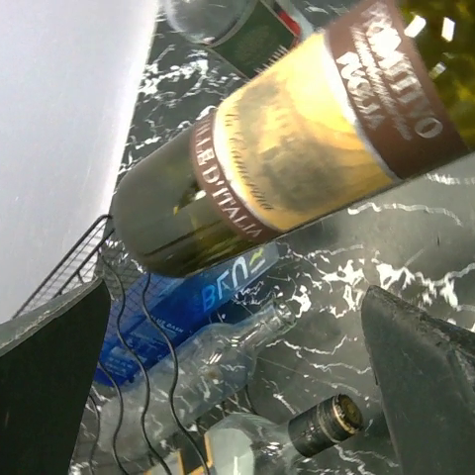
Operator: Along the gripper's pointing direction, how far is the fingertip plane from the blue container located at <183, 299>?
A: 5.9 inches B: 2.8 inches
Robot: A
Operator: whats the distance gripper tips -> the wine bottle located at <253, 445>
A: 8.8 inches B: 12.8 inches
Robot: A
Operator: How much left-right adjustment before the fingers are lined up with the blue container located at <183, 299>?
A: 2.1 inches to the right B: 2.1 inches to the left
Robot: B
